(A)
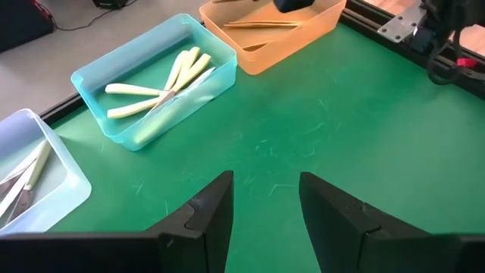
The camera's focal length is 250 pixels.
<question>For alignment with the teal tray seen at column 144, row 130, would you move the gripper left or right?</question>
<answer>left</answer>
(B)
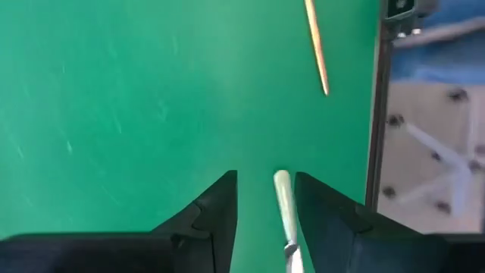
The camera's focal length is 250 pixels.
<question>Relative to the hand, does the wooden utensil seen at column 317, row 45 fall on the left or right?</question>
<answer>right</answer>
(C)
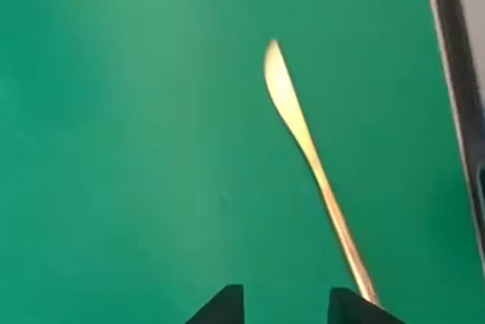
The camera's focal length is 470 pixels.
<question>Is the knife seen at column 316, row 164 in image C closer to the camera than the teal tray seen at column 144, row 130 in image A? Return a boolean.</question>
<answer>true</answer>
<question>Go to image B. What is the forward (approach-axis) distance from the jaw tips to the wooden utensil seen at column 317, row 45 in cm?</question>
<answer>21.0 centimetres</answer>
